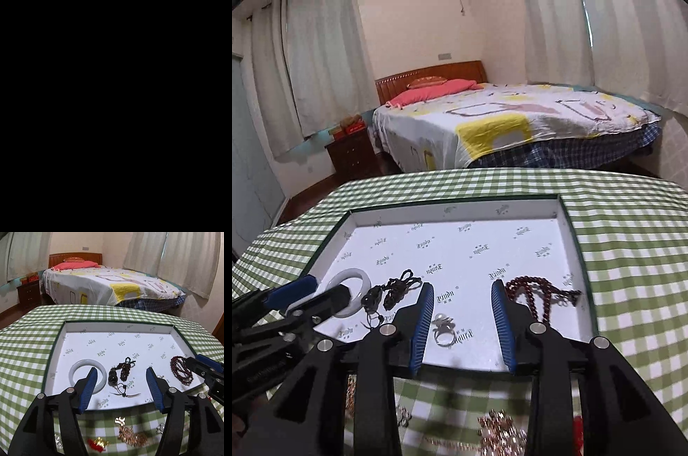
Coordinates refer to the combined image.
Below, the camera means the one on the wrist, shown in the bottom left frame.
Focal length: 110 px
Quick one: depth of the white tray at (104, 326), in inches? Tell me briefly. The white tray at (104, 326) is at a depth of 11 in.
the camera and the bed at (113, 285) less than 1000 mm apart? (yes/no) yes
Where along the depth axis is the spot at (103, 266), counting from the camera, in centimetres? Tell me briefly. In camera coordinates, the spot at (103, 266) has a depth of 203 cm.
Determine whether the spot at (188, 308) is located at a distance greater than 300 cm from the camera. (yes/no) no
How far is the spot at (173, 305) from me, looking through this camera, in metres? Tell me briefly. The spot at (173, 305) sits 1.15 m from the camera.
